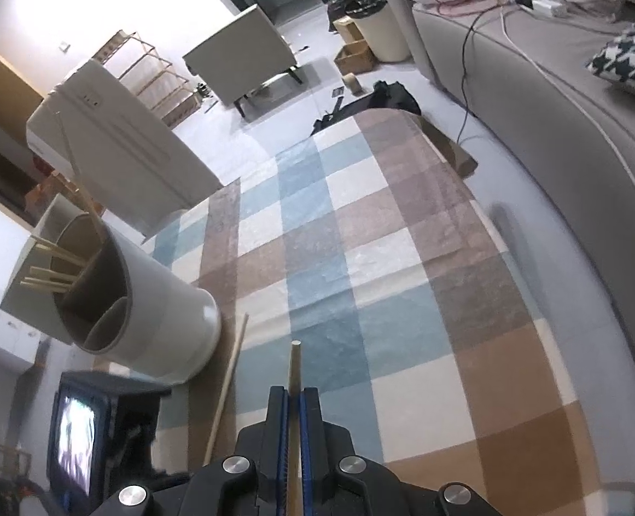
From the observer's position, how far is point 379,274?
0.286m

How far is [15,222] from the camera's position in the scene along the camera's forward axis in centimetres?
184.5

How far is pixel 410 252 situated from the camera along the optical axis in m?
0.283

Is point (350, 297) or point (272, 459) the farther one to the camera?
point (350, 297)

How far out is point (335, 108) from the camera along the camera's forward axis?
48.96 inches

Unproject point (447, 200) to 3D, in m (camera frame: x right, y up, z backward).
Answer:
(0.121, 0.056, -0.296)

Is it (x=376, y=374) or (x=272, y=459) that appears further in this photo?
(x=376, y=374)

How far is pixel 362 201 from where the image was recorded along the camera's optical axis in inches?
13.68

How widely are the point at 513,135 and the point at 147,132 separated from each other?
0.980 meters

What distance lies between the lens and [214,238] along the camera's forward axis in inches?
17.56

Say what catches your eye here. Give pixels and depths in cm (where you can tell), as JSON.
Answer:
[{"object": "lit screen", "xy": [78, 439], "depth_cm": 11.4}, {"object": "holder", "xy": [155, 313], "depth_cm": 26.7}, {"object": "grey sofa", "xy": [614, 177]}]

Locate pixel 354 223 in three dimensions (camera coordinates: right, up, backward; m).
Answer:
(0.037, 0.035, -0.334)

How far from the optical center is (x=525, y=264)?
1.822 ft

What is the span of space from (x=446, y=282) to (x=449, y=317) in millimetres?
30

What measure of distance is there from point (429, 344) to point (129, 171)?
99.1 centimetres

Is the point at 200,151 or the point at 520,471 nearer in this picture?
the point at 520,471

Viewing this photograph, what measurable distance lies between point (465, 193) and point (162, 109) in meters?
2.800

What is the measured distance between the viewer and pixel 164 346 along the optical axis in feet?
0.912
